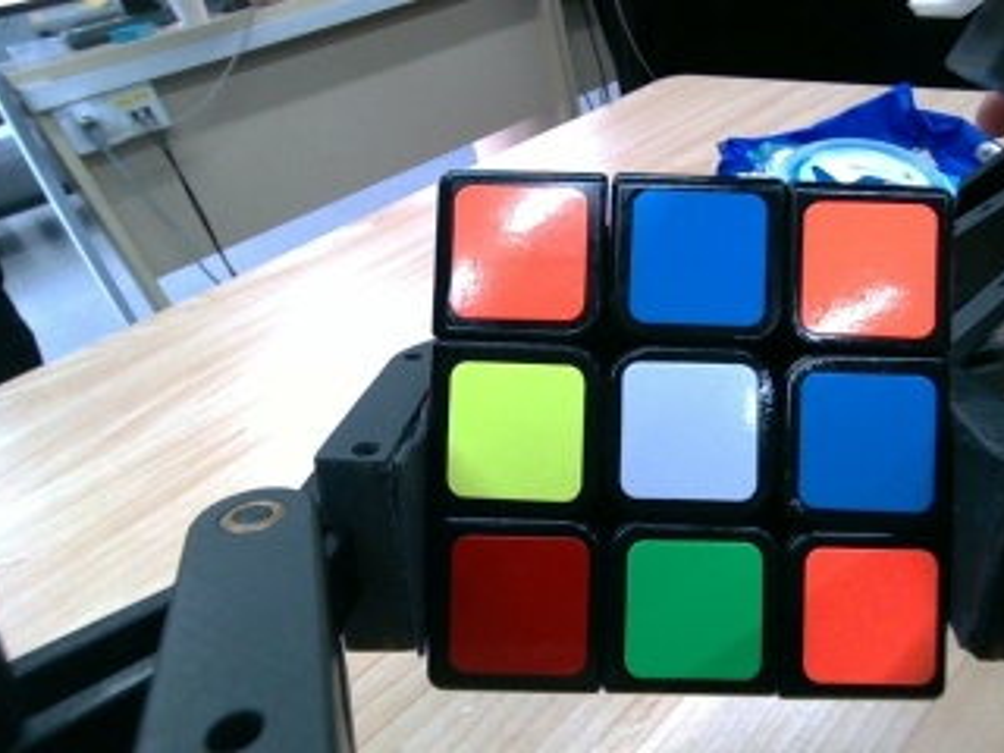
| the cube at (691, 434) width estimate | 6 centimetres. |
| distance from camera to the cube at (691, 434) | 8 centimetres. |
